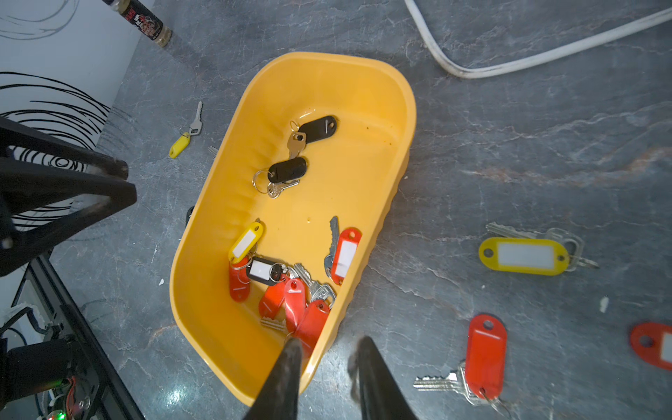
Of the statements the yellow tag at pixel x=180, y=145 is nearer or the plain red tag at pixel x=486, y=344 is nearer, regarding closeness to the lens, which one holds?

the plain red tag is nearer

Would it be wrong to say the plain red tag at pixel x=486, y=344 is in the left half of the picture?

yes

Does the plain red tag at pixel x=486, y=344 miss out on being the less distant of it and the yellow tag at pixel x=180, y=145 from the lens?

no

If the screen darkens row by row starting at the bottom, which of the yellow-tagged key at pixel x=505, y=254 or the yellow tag at pixel x=180, y=145 goes dark first?

the yellow-tagged key

Which direction, left or right from the camera's perspective, does the yellow tag at pixel x=180, y=145 travel if someone pushes it directly toward the plain red tag at pixel x=486, y=344?

right

Which way would a fan aimed from the yellow tag at pixel x=180, y=145 at the yellow-tagged key at pixel x=505, y=254 push the air, right or left as seen by the camera?

right

